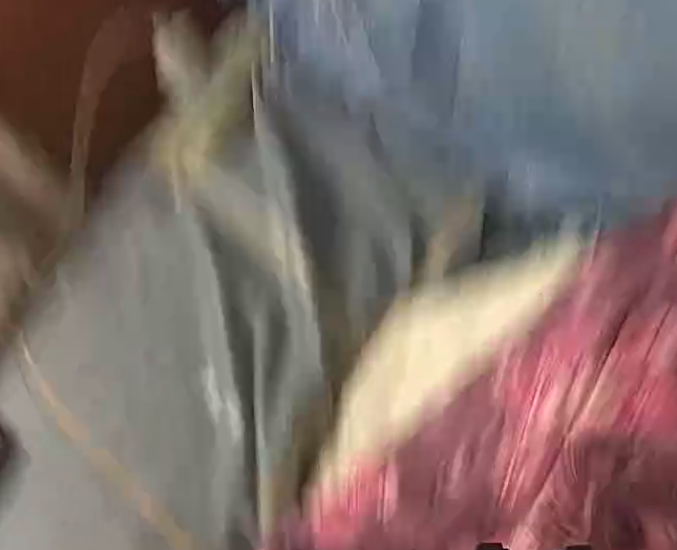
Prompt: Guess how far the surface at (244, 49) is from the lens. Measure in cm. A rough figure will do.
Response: Roughly 54 centimetres.

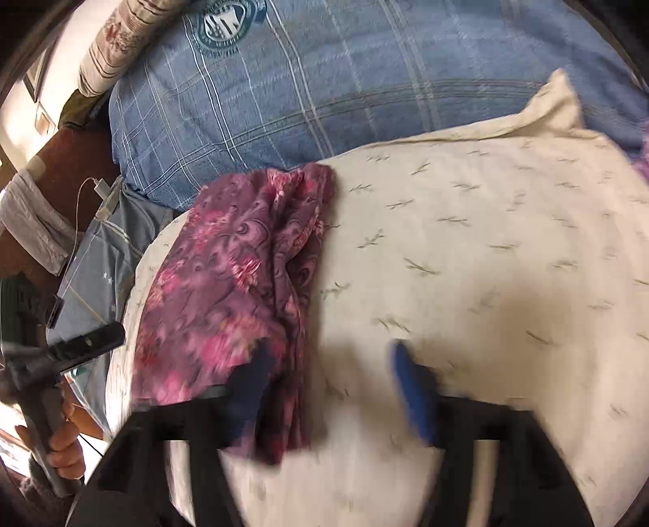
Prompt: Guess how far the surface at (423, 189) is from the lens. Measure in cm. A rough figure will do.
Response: Roughly 22 centimetres.

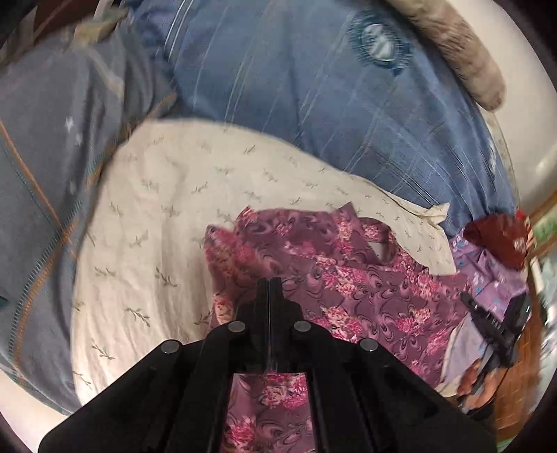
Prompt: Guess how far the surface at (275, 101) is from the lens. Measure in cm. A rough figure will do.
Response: Roughly 35 centimetres.

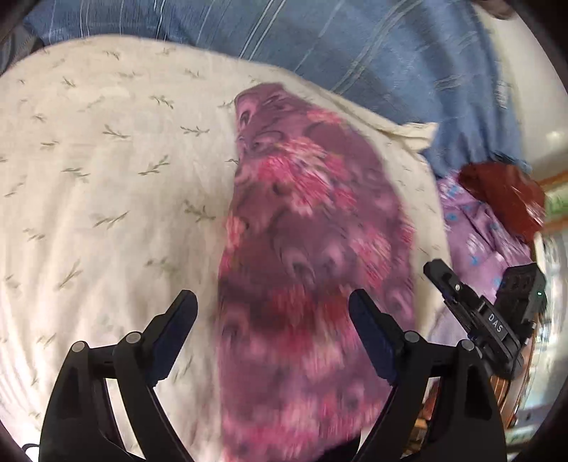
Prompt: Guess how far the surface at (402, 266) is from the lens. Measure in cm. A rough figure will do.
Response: Roughly 19 centimetres.

